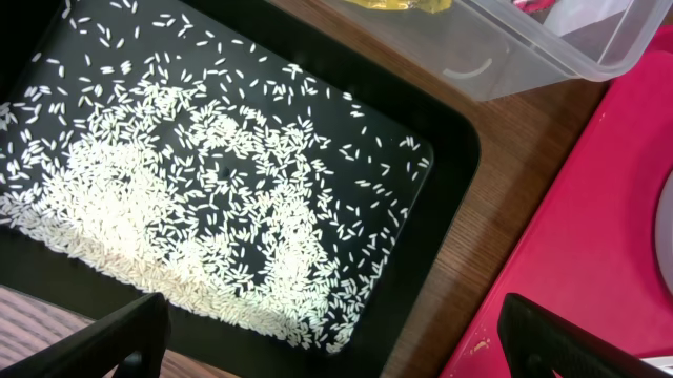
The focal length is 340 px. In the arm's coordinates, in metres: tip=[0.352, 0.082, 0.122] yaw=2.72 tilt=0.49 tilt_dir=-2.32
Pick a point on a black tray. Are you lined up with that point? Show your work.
Black tray: pixel (38, 272)
Spot straight below the gripper: (301, 242)
Offset right in the image ≈ -0.139 m
Offset up in the image ≈ -0.012 m
Image right, in the arm's axes = (cos(yaw), sin(yaw)) = (cos(2.72), sin(2.72)) = (-0.912, 0.409)
Image up, in the arm's axes = (-sin(yaw), cos(yaw)) = (-0.409, -0.912)
Move = offset right × image right + offset up × image up = -0.139 × (-0.912, 0.409) + (-0.012) × (-0.409, -0.912) = (0.132, -0.046) m
New position = tip + move = (0.352, 0.082) + (0.132, -0.046) = (0.484, 0.036) m
Distance to move = √(0.132² + (-0.046)²) = 0.140 m
Lined up (within 0.02 m)? 0.140 ≥ 0.02, so no
